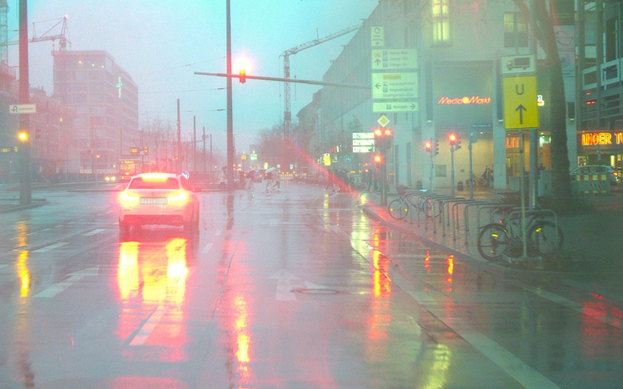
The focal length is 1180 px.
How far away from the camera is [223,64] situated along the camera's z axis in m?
50.8

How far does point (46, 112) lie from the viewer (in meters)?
50.4

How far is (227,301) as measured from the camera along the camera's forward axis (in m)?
28.9

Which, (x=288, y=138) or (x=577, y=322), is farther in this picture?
(x=288, y=138)

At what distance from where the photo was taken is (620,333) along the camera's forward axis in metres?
19.4

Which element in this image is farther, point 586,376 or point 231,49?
point 231,49

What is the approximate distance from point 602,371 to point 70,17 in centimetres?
3582

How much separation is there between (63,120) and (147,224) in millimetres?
23149

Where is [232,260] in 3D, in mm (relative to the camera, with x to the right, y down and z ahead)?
(-1941, 1610, 29192)

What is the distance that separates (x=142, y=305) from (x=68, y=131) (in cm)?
2321

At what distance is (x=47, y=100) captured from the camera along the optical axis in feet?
166

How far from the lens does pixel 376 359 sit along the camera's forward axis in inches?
2021

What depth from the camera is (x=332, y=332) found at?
51227 mm

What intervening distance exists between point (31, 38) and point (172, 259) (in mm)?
24201

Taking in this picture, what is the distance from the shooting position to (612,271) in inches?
730

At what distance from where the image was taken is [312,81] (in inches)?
2014

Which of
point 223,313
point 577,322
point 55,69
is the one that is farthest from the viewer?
point 55,69

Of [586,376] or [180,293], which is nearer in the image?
[586,376]

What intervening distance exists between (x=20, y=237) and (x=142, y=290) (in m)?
23.1

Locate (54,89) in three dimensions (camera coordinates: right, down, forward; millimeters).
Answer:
(-11015, -4477, 50542)

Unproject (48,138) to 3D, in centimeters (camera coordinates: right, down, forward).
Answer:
(-1127, -236, 5054)

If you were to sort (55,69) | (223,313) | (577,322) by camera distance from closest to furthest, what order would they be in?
(577,322), (223,313), (55,69)

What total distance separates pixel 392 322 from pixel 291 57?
40.1 ft
